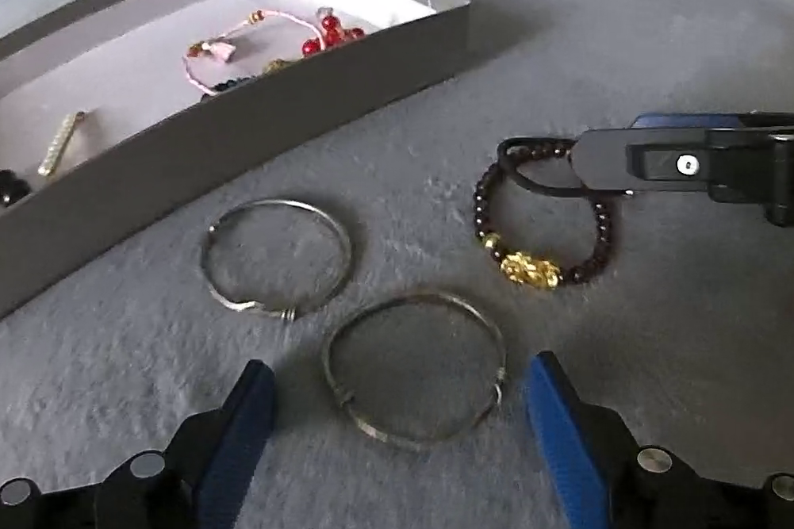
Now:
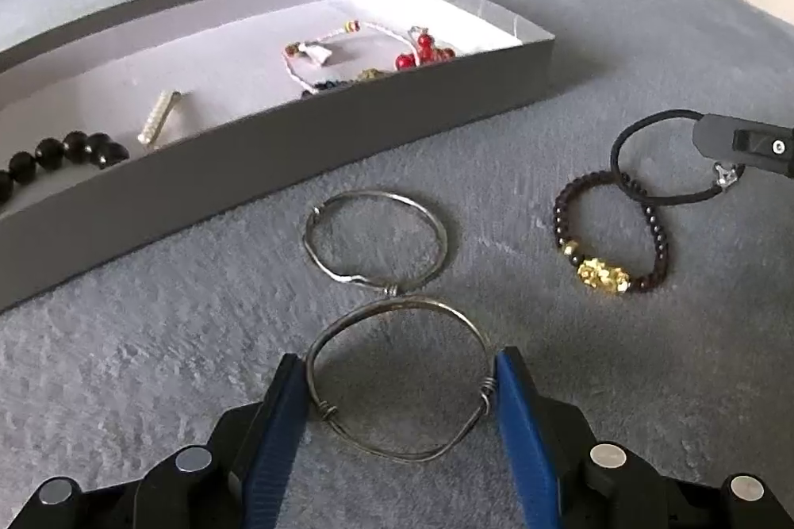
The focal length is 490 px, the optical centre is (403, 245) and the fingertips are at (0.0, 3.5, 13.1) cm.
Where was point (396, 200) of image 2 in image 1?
[296, 207]
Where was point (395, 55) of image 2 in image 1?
[301, 42]
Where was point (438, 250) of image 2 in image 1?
[341, 260]
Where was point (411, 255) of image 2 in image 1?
[313, 269]
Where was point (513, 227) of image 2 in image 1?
[427, 223]
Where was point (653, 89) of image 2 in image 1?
[589, 48]
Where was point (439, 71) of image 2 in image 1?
[347, 54]
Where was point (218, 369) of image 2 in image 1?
[121, 417]
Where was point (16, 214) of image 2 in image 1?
out of view
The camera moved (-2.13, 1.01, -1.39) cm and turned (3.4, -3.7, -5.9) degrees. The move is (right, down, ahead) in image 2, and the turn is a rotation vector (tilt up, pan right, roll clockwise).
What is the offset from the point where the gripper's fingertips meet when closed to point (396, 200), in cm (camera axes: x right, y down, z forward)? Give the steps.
Same point in image 1: (296, 207)
Lens distortion: small
Corrected for the turn = (296, 207) rotated by (-3.4, 3.7, 5.9) degrees = (332, 227)
Parallax in x = 332 - 396 = -64 px
Pixels from centre = 332 - 403 = -71 px
Depth = (focal length × move right - pixels from centre × move ahead) / parallax = (490 × (-2.13) - (-71) × (-1.39)) / (-64) = (-1043.7 - 98.69) / (-64) = -1142.39 / (-64) = 17.8 cm
Right of the camera = (x - centre x) × depth / focal length = (396 - 403) × 17.8 / 490 = -0.3 cm
Down from the camera = (y - centre y) × depth / focal length = (200 - 245) × 17.8 / 490 = -1.6 cm
Offset = (right, down, depth) - fingertips = (-0.3, -1.6, 17.8) - (0.0, 3.5, 13.1) = (-0.3, -5.1, 4.7) cm
Is that point where the fingertips would close? no
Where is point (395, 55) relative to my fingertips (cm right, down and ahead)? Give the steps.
Same point in image 1: (301, 42)
Lens distortion: too large to triangulate
Estimated depth ≈ 26.5 cm
Right of the camera ≈ -0.5 cm
Down from the camera ≈ -10.8 cm
Offset = (right, down, depth) - fingertips = (-0.5, -10.8, 26.5) - (0.0, 3.5, 13.1) = (-0.5, -14.3, 13.4) cm
Is that point where the fingertips would close? no
